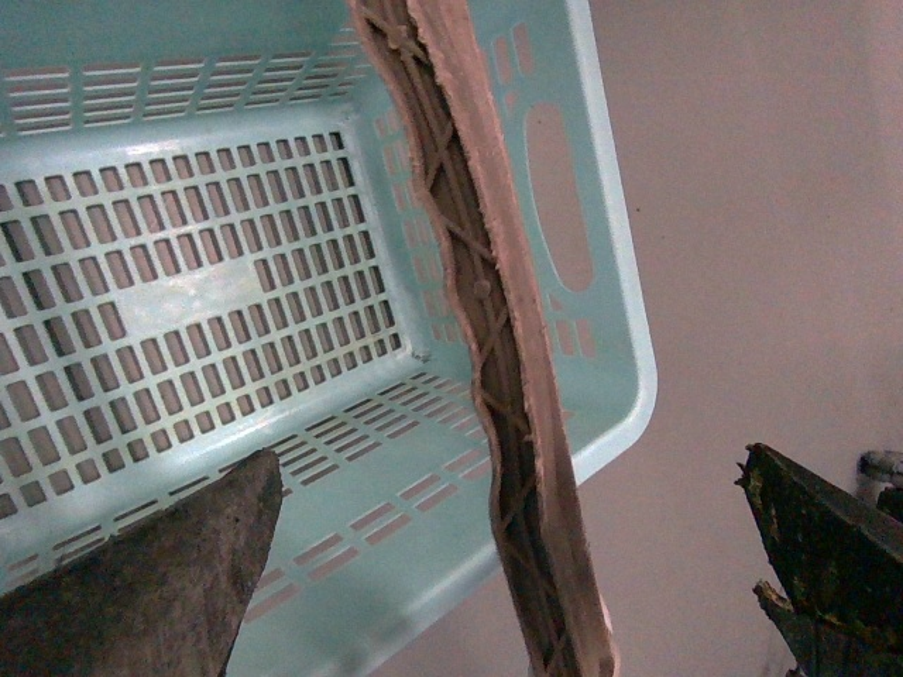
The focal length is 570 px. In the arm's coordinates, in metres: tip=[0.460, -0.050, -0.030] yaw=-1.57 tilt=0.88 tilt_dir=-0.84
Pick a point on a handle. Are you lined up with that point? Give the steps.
Handle: pixel (494, 354)
Where the gripper would land, going straight down: (484, 443)
Gap right in the image ~ -0.002 m
Gap up in the image ~ 0.017 m
Image right, in the arm's axes = (cos(yaw), sin(yaw)) = (cos(-1.57), sin(-1.57)) = (0.001, -1.000)
Image up, in the arm's axes = (-sin(yaw), cos(yaw)) = (1.000, 0.001)
Move = gap right * image right + gap up * image up = -0.002 * (0.001, -1.000) + 0.017 * (1.000, 0.001) = (0.017, 0.002) m
Goal = tip + move = (0.460, -0.050) + (0.017, 0.002) = (0.477, -0.048) m
Length of the move = sqrt(0.017**2 + 0.002**2) = 0.017 m
Lined up (within 0.02 m)? 0.017 < 0.02, so yes
